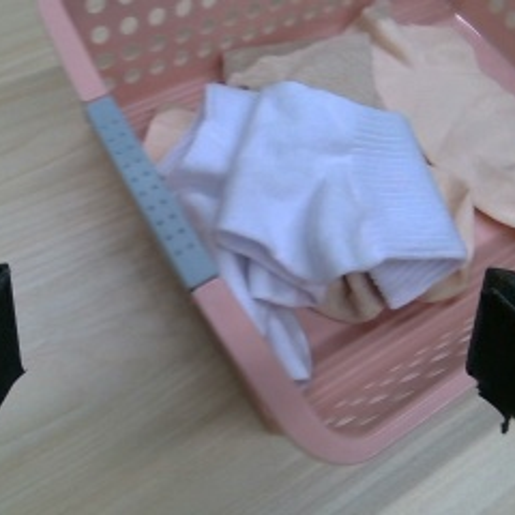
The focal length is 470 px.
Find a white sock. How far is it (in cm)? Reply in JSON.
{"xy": [325, 187], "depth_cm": 19.1}
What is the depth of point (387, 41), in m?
0.29
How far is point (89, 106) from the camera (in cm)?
16.6
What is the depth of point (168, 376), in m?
0.21
